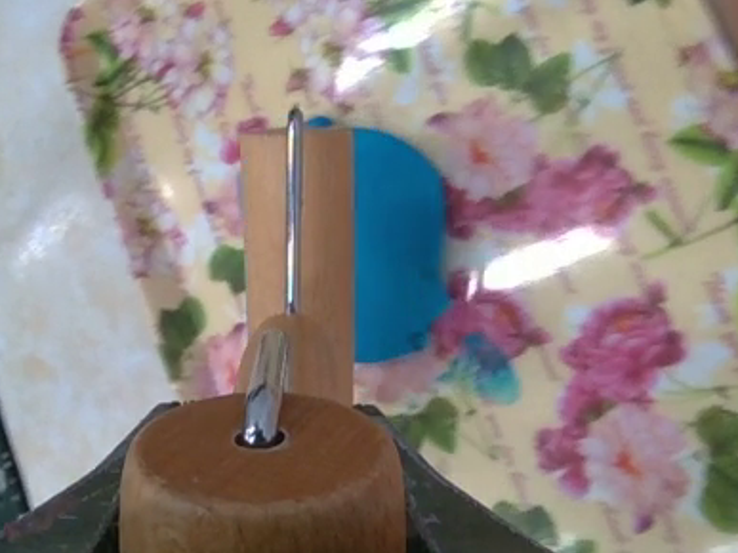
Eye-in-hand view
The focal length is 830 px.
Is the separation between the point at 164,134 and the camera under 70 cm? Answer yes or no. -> yes
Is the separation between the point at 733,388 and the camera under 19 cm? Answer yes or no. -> no
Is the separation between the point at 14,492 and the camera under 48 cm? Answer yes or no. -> yes
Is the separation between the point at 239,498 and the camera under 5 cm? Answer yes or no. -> no
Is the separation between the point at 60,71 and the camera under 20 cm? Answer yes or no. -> no
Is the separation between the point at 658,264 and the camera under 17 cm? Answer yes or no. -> no
